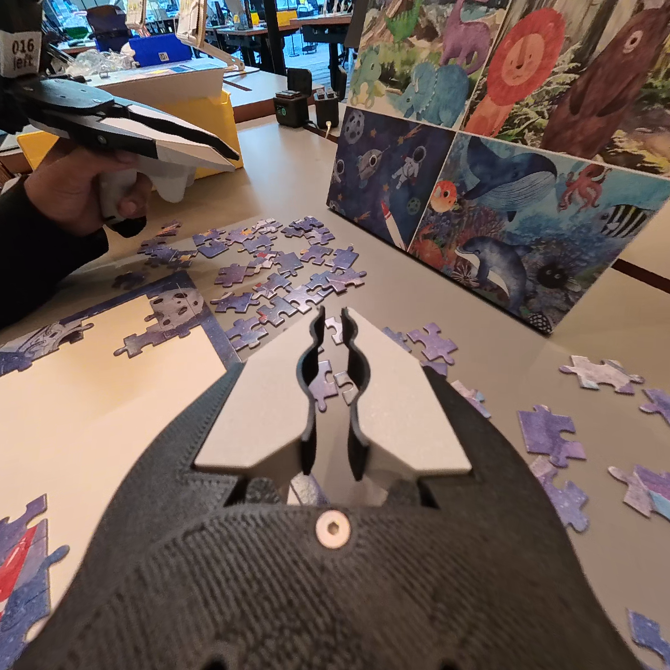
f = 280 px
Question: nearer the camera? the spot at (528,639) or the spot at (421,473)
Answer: spot at (528,639)

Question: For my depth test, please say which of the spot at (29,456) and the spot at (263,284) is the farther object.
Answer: spot at (263,284)

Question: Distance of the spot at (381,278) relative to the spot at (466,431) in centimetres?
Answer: 23.1

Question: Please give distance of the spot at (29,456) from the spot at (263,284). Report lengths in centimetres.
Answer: 21.6

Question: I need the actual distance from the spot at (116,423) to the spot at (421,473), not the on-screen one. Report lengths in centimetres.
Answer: 23.0

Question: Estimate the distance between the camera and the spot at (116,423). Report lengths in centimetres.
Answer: 20.4

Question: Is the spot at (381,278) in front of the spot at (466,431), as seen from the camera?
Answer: no

